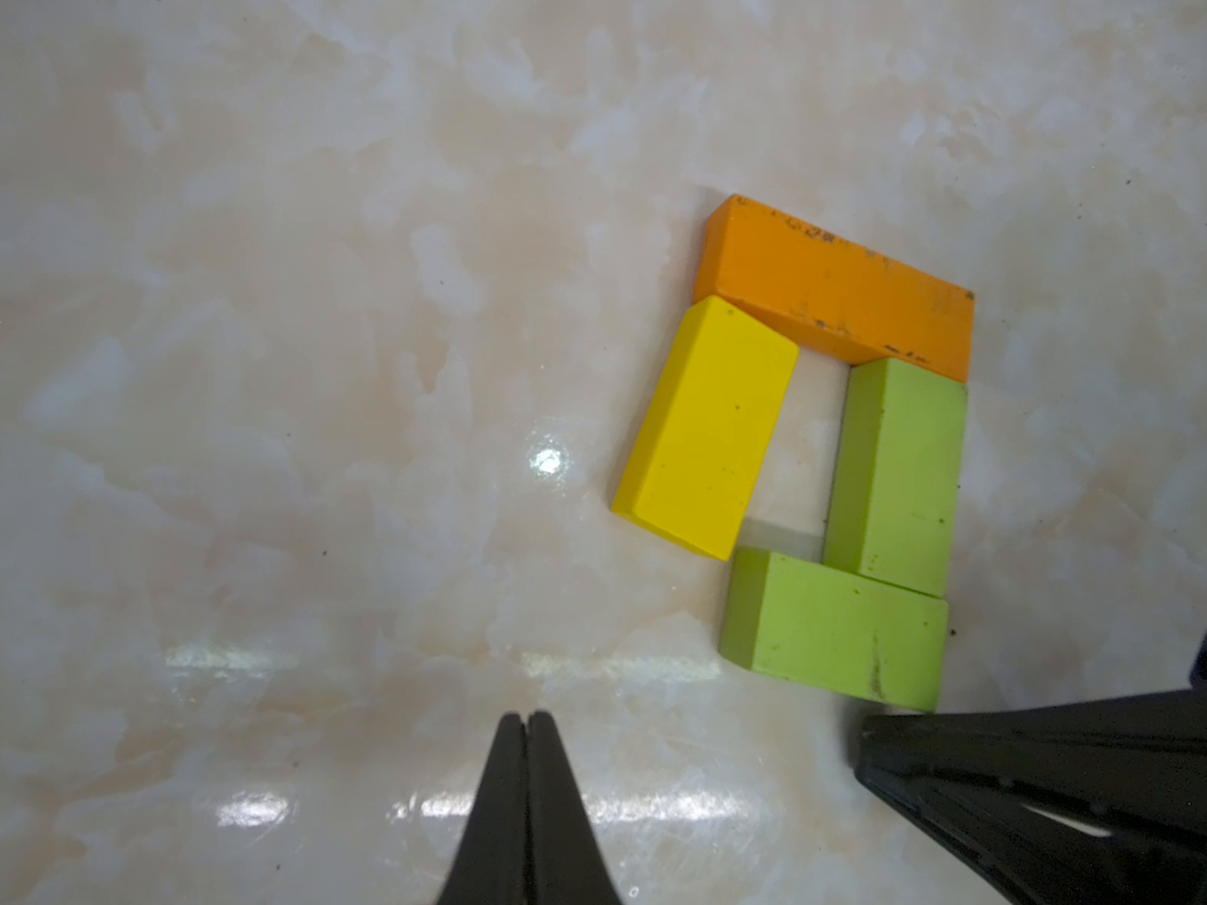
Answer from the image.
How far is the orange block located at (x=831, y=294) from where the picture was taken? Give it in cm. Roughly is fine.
Estimated at 15 centimeters.

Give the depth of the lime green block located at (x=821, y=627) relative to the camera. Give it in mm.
It's roughly 137 millimeters from the lens.

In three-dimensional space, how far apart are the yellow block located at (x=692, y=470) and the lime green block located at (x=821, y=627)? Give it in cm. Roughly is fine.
About 5 centimeters, straight-line.

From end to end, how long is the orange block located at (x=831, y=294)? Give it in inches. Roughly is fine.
It's about 3 inches long.

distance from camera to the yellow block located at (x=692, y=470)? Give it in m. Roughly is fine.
It's roughly 0.13 meters from the lens.

